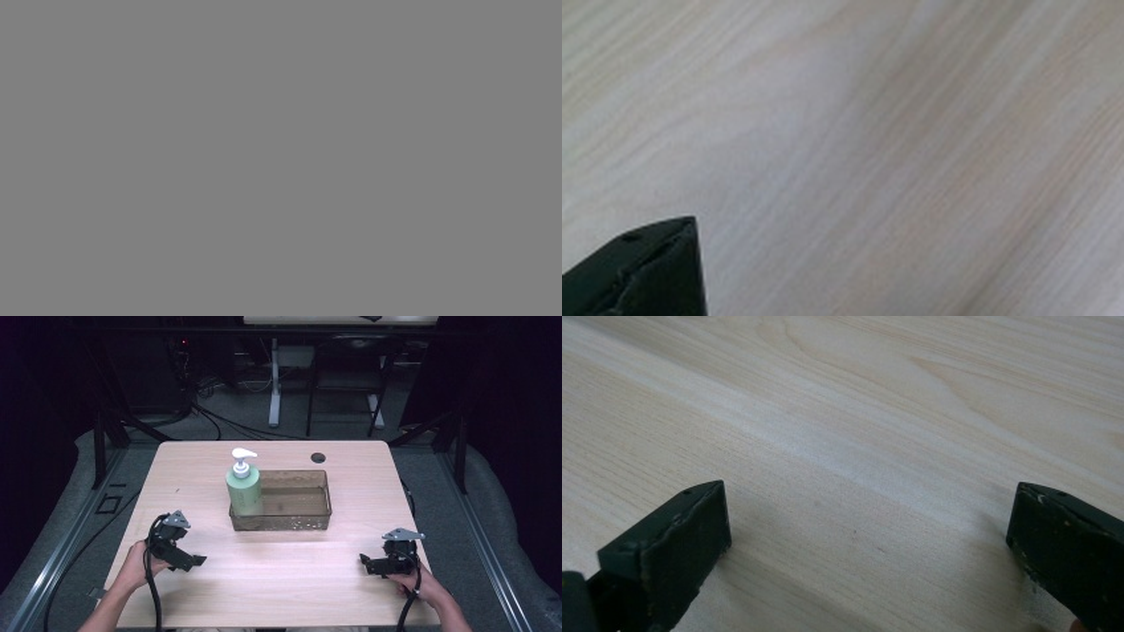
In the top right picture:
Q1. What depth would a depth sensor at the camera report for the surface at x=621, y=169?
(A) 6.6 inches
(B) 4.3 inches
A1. A

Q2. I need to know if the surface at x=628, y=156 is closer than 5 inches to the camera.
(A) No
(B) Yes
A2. A

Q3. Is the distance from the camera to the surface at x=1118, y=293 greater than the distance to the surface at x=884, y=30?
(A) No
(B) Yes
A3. A

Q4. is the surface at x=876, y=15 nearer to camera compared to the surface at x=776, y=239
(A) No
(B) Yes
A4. A

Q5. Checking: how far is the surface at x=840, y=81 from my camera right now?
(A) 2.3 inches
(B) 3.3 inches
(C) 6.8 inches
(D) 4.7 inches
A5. C

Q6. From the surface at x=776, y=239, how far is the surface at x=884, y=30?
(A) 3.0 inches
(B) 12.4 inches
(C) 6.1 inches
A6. A

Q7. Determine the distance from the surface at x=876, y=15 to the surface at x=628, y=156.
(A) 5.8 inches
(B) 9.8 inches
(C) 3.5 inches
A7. C

